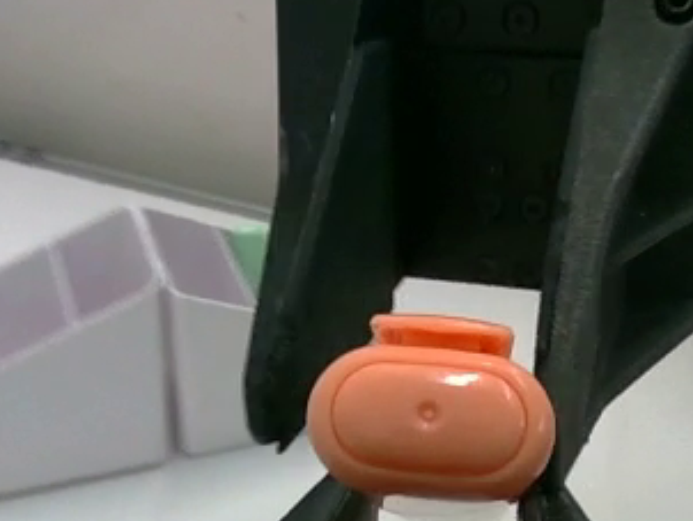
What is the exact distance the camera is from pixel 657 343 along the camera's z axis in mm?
159

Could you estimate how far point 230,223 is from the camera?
0.814m

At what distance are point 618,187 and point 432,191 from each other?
0.064 m

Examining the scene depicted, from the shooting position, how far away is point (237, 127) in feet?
2.902

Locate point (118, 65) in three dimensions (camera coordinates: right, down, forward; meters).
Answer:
(-0.204, -0.174, 0.885)

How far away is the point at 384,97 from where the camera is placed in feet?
0.531

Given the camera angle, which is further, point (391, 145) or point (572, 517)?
point (391, 145)

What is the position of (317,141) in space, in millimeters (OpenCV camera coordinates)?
(-4, -18, 147)

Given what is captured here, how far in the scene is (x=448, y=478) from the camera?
0.106 m

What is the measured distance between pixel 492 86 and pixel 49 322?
0.398m

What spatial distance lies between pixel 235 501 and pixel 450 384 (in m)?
0.476

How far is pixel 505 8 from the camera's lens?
0.563 feet

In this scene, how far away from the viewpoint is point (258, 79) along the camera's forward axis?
0.852 metres

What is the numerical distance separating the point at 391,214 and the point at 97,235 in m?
0.429

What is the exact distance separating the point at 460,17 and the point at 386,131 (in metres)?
0.029

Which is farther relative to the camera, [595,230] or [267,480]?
[267,480]

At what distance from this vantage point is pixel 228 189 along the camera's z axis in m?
0.924

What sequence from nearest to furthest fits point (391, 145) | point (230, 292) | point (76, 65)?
point (391, 145) < point (230, 292) < point (76, 65)

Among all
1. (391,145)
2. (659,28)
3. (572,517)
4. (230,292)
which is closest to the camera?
(572,517)

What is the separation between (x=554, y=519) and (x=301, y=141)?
0.072m

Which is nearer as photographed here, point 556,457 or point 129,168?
point 556,457

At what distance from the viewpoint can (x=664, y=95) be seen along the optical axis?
13.3cm

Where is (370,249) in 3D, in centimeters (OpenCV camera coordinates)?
(0.4, -0.2, 16.0)
